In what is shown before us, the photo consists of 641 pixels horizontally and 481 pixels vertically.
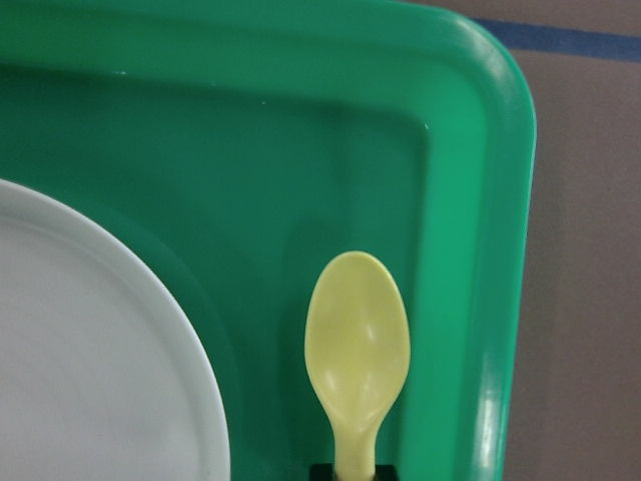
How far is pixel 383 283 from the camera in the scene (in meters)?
0.156

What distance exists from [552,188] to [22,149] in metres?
0.197

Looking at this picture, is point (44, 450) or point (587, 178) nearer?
point (44, 450)

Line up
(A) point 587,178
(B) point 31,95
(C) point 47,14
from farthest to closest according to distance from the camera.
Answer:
(A) point 587,178, (B) point 31,95, (C) point 47,14

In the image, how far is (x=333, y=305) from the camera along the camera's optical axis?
0.505 ft

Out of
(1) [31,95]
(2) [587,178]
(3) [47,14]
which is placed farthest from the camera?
(2) [587,178]

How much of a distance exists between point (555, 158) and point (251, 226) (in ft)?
0.397

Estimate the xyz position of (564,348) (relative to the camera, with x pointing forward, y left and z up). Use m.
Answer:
(0.185, -0.097, -0.042)

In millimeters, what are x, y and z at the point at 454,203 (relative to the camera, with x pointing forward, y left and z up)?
(163, -47, 14)

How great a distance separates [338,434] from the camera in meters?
0.144

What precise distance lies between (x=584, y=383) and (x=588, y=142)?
96 mm

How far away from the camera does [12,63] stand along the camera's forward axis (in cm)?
15.9

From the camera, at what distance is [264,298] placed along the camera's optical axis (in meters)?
0.169

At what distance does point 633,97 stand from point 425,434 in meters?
0.155

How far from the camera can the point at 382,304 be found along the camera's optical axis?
154 millimetres

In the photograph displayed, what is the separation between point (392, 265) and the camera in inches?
6.81

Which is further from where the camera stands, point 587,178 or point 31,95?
point 587,178

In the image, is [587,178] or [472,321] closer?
[472,321]

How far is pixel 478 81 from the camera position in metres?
0.147

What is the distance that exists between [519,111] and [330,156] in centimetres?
6.4

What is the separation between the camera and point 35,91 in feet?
0.529

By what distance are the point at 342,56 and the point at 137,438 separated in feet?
0.475

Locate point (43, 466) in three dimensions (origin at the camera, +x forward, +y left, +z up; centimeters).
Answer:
(15.7, 9.4, -7.6)
